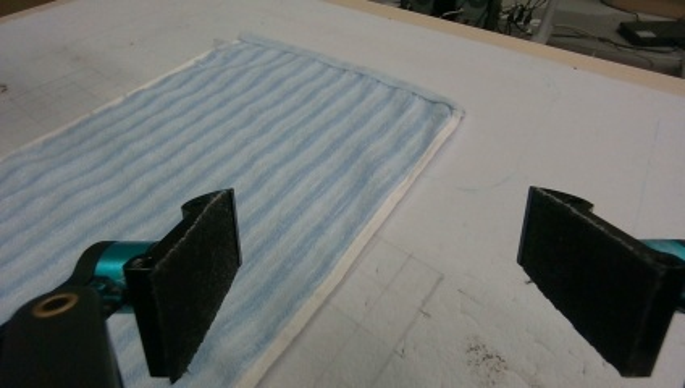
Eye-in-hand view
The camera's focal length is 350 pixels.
camera depth of the spot at pixel (383, 356): 0.158 metres
depth order the spot at pixel (285, 225) vs the spot at pixel (533, 60) - farther: The spot at pixel (533, 60)
nearer of the spot at pixel (655, 193) and the spot at pixel (265, 104): The spot at pixel (655, 193)
depth to the spot at pixel (487, 201): 0.216 metres
distance from the spot at pixel (487, 201) to the spot at pixel (383, 356): 0.115 metres
